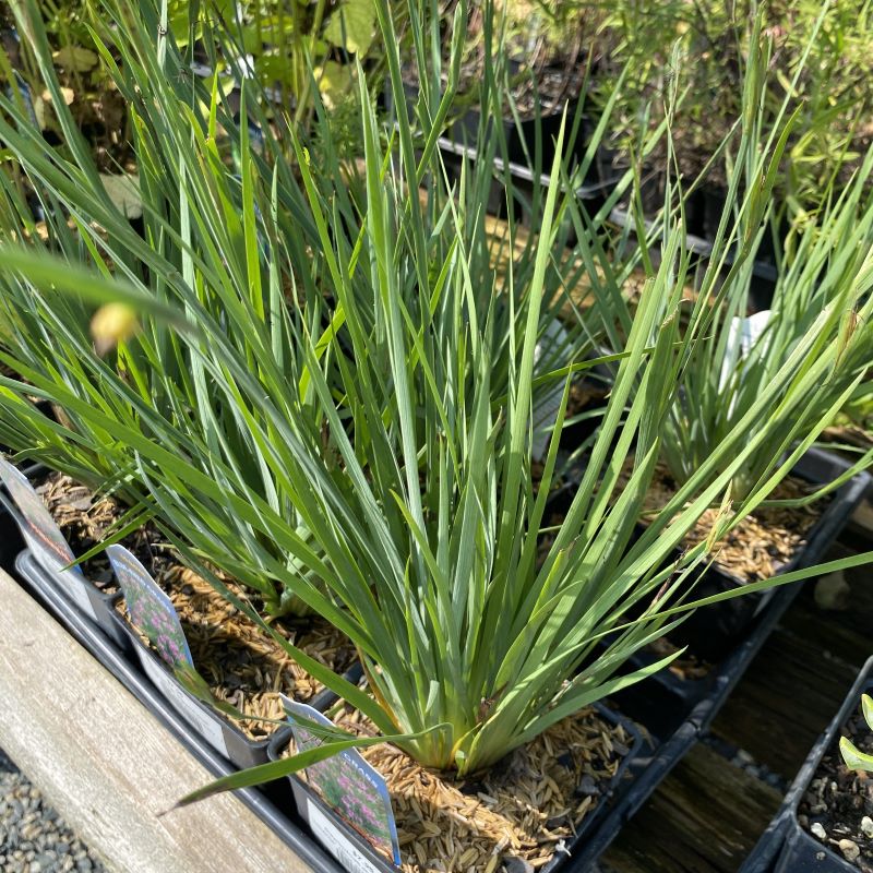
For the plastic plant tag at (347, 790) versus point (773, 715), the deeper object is point (773, 715).
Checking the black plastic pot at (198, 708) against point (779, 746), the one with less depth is the black plastic pot at (198, 708).
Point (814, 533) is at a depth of 33 in.
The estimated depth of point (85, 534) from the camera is 30 in.
